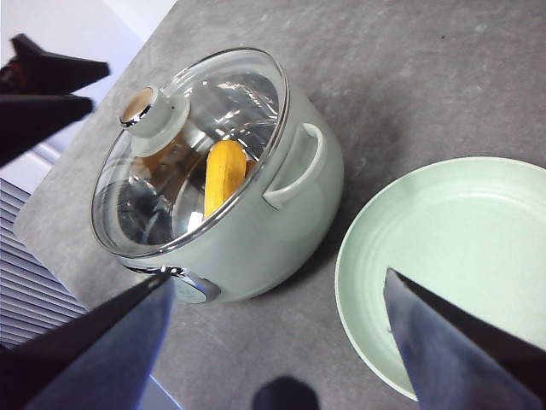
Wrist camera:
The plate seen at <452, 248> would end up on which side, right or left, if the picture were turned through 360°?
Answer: right
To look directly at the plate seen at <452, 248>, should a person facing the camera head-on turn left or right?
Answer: left
